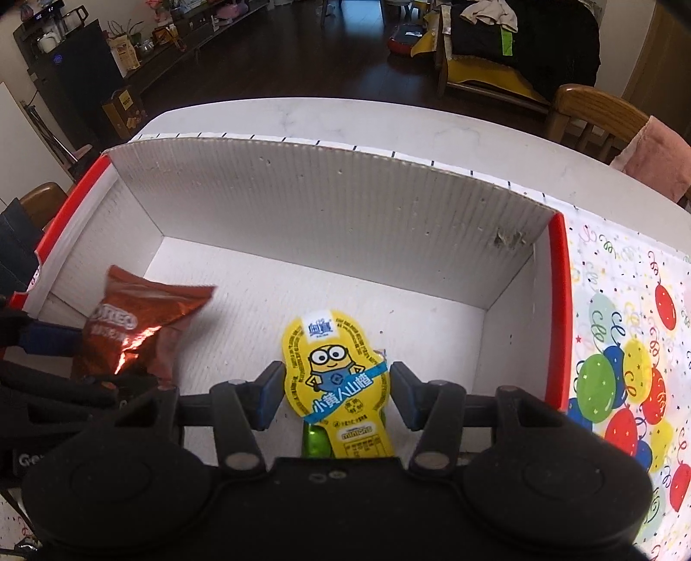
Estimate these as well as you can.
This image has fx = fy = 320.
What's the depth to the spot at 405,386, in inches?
4.4 in
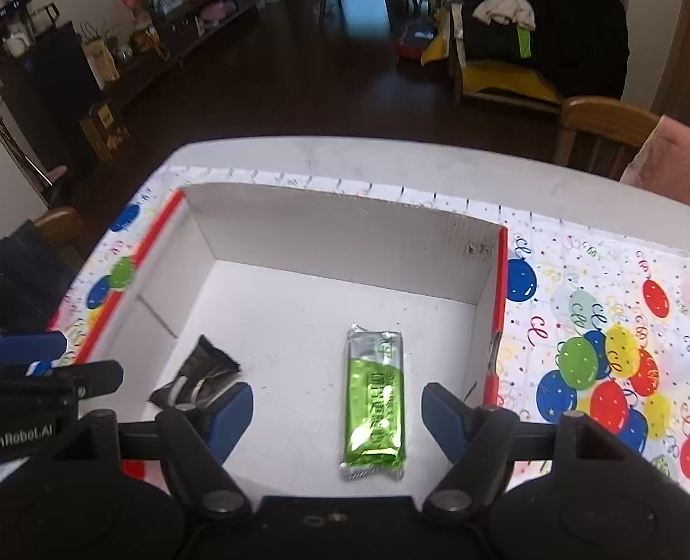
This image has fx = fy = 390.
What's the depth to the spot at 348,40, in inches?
98.2 in
